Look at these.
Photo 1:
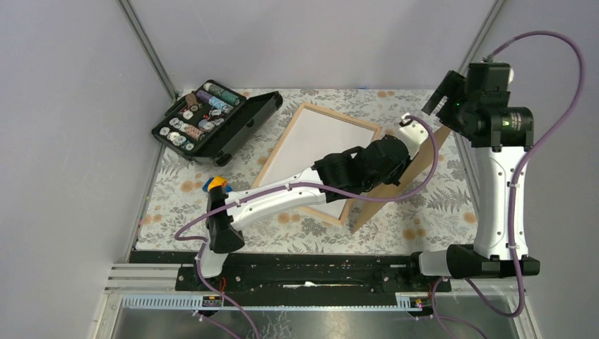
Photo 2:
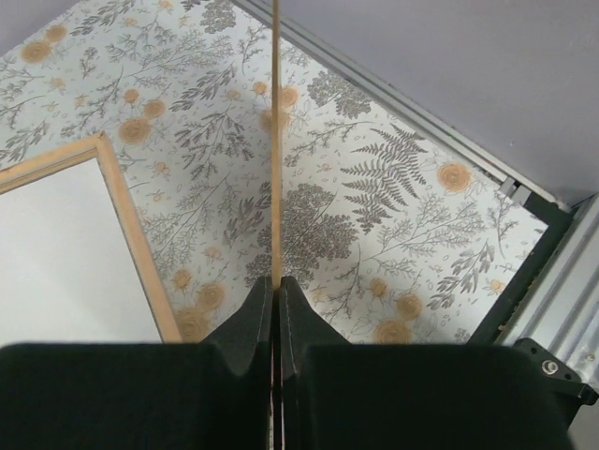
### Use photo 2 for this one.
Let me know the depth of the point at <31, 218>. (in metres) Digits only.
0.462

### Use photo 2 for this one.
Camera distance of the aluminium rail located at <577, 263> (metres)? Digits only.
0.474

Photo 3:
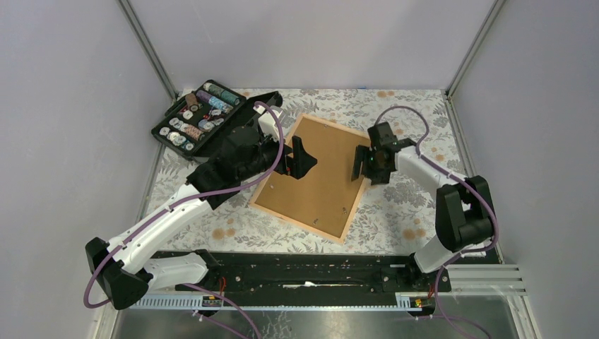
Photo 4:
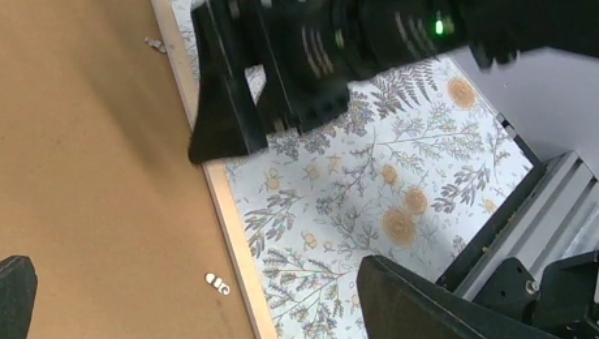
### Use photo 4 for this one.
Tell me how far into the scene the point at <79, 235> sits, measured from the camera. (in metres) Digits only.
0.405

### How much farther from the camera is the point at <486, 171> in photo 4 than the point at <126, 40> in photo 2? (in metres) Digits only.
0.114

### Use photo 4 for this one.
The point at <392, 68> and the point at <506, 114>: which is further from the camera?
point at <506, 114>

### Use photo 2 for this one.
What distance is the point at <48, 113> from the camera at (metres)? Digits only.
0.517

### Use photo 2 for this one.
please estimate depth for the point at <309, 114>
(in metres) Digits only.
0.530

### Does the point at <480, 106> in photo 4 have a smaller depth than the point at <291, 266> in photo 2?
no

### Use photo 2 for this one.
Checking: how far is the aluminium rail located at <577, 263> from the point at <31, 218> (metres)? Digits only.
0.643

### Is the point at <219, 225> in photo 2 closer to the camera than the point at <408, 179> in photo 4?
yes

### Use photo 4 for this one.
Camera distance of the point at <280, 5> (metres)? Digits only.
0.348

